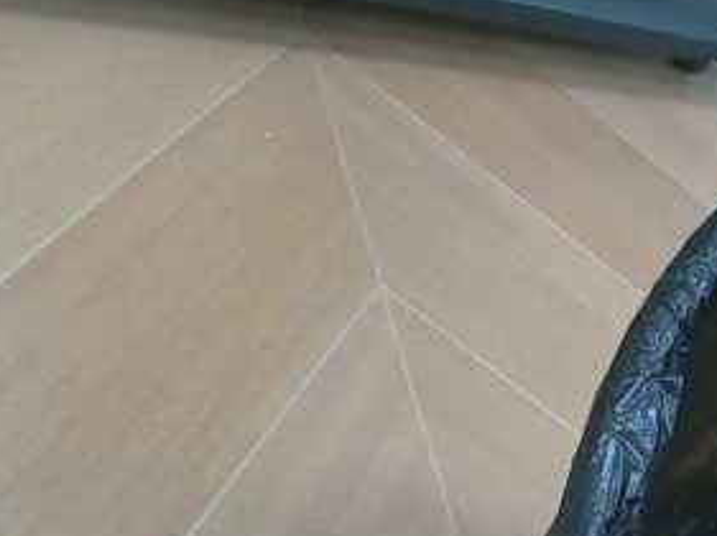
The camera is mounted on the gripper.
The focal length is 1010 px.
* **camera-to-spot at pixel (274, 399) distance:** 52.2 cm
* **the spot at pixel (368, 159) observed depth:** 65.0 cm
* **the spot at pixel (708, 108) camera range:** 85.7 cm
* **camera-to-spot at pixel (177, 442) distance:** 48.7 cm
